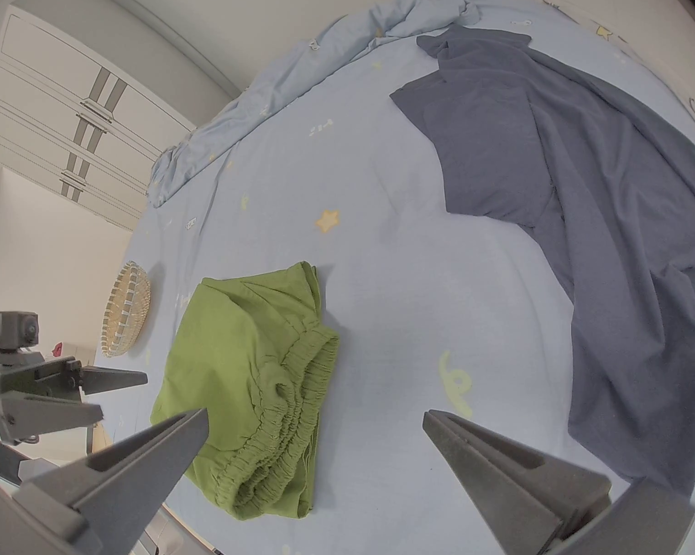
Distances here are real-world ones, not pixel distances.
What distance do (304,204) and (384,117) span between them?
0.630 feet

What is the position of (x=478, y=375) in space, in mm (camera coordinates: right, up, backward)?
(103, -72, -163)

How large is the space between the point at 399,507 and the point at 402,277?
0.660 feet

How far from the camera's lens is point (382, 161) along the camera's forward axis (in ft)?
0.987

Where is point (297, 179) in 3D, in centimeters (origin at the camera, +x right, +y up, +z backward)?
(-7.9, 16.3, -37.1)

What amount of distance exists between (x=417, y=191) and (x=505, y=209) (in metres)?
0.095

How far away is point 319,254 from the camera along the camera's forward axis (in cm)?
28.3

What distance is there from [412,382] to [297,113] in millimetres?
591

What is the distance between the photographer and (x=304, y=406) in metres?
0.191

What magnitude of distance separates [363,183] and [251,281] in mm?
192

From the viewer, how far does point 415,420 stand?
0.549 feet

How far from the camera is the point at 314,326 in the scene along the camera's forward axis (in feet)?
0.753

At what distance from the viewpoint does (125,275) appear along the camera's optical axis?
20.96 inches

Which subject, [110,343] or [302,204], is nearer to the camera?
[302,204]

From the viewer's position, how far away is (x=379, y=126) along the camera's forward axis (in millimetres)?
335

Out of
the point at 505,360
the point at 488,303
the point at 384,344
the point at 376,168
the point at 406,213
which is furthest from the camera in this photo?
the point at 376,168

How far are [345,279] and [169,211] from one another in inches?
32.08

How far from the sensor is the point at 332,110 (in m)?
0.422

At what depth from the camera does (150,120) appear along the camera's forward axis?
908mm

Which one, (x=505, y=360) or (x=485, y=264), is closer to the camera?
(x=505, y=360)

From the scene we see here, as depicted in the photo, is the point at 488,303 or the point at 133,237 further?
the point at 133,237

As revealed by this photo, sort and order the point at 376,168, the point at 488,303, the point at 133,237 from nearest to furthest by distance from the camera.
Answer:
the point at 488,303 → the point at 376,168 → the point at 133,237

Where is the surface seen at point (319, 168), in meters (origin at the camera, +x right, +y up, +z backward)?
(-0.040, 0.172, -0.356)
